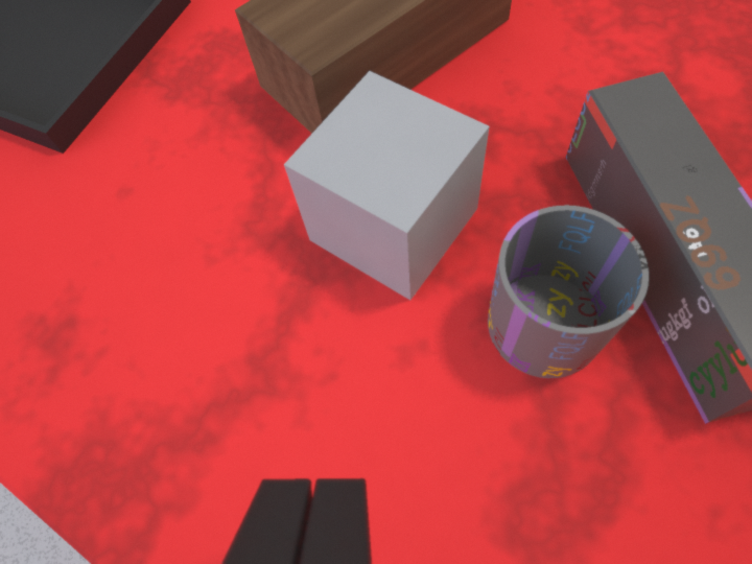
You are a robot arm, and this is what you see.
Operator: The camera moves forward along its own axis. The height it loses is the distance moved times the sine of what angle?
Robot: approx. 63 degrees
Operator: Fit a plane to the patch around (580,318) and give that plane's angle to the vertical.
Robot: approx. 90 degrees
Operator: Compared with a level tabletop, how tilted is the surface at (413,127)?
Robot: approx. 0 degrees
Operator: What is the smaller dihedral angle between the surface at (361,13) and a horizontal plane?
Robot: approx. 0 degrees
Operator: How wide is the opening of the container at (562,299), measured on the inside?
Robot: approx. 34 millimeters
